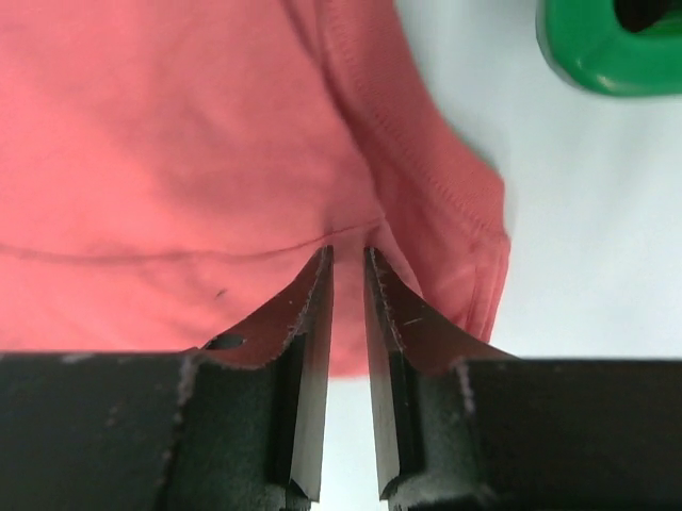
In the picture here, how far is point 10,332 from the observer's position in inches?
8.12

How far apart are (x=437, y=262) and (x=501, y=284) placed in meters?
0.033

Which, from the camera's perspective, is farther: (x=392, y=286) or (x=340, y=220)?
(x=340, y=220)

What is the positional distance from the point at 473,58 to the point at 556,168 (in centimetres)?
5.4

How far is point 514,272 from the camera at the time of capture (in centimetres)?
18.1

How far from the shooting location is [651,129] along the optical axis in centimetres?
15.2

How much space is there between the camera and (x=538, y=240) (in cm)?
17.5

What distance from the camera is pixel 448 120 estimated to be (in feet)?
0.515

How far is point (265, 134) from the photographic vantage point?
167 millimetres

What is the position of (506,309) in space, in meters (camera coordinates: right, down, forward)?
(0.074, 0.030, 0.186)

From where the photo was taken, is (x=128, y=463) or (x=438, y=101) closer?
(x=128, y=463)

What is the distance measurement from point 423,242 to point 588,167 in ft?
0.229

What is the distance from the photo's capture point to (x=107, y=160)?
0.575ft

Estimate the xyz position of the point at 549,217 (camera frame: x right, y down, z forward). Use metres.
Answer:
(0.085, -0.010, 0.170)

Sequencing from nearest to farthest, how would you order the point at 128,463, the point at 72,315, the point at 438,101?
the point at 128,463
the point at 438,101
the point at 72,315

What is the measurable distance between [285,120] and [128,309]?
11.4 centimetres

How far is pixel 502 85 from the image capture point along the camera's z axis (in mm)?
151

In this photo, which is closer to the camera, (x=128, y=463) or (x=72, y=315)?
(x=128, y=463)

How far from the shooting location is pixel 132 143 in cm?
17.2

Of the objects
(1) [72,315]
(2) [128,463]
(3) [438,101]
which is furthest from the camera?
(1) [72,315]

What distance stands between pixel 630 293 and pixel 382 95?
138mm

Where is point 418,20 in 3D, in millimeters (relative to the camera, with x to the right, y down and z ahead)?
(26, -78, 146)

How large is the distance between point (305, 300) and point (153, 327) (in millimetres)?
120
